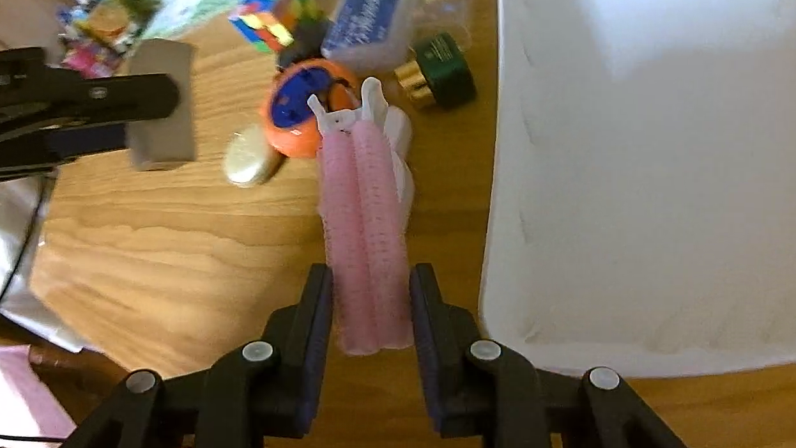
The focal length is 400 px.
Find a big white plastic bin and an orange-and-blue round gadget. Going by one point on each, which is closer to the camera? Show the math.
Big white plastic bin: pixel (683, 202), depth ≈ 16.8 cm
Orange-and-blue round gadget: pixel (289, 124), depth ≈ 26.5 cm
Depths: 16.8 < 26.5
Answer: big white plastic bin
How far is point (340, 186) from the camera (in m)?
0.136
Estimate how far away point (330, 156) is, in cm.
14.1
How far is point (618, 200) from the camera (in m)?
0.186
